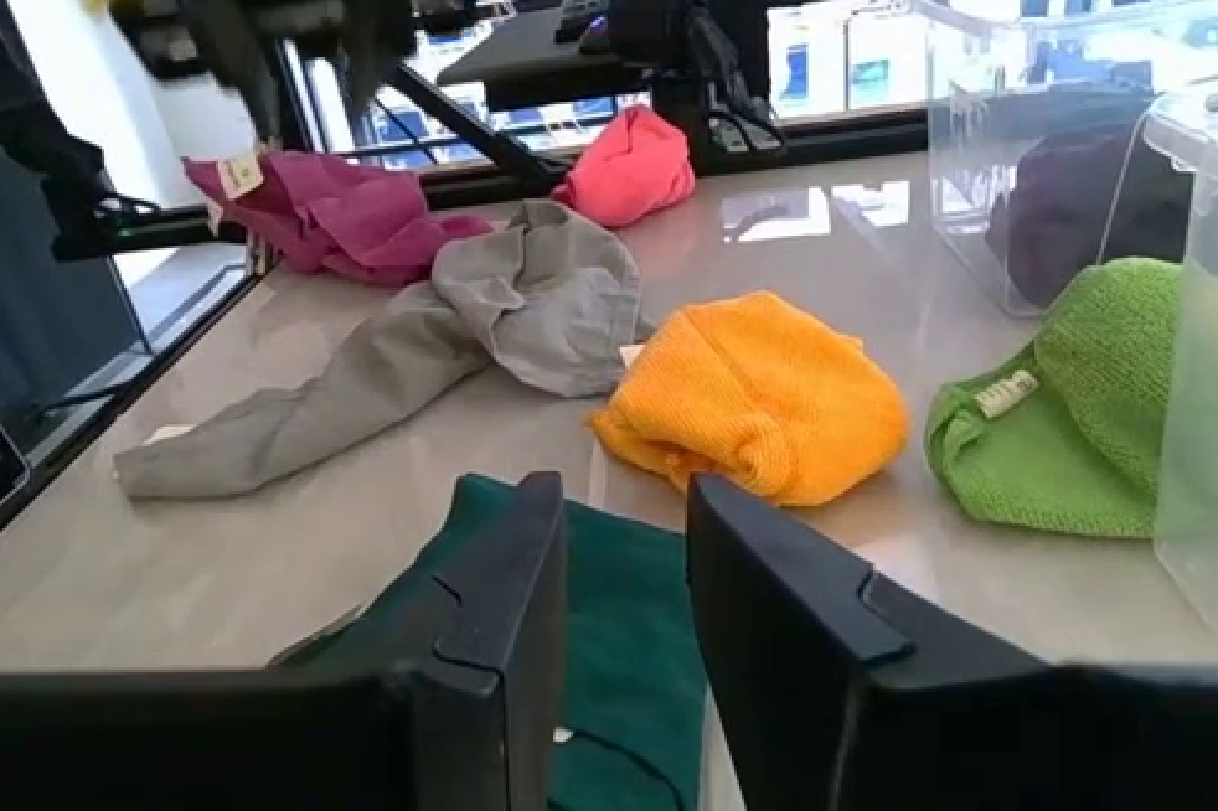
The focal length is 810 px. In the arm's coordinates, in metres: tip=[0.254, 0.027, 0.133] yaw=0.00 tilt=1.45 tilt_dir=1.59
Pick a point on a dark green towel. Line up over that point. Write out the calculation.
Dark green towel: at (606, 613)
Spot straight below the gripper: below the picture
Gap right in the picture ≈ -0.011 m
Gap up in the picture ≈ 0.108 m
Picture right, in the arm's axes = (cos(yaw), sin(yaw)) = (cos(0.00), sin(0.00)) = (1.000, 0.000)
Picture up, in the arm's axes = (-sin(yaw), cos(yaw)) = (0.000, 1.000)
Move = gap right · picture right + gap up · picture up = -0.011 · (1.000, 0.000) + 0.108 · (0.000, 1.000) = (-0.011, 0.108) m
Goal = tip + move = (0.254, 0.027) + (-0.011, 0.108) = (0.243, 0.135) m
Distance to move = √((-0.011)² + 0.108²) = 0.109 m
Already lined up (within 0.02 m)? 0.109 ≥ 0.02, so no
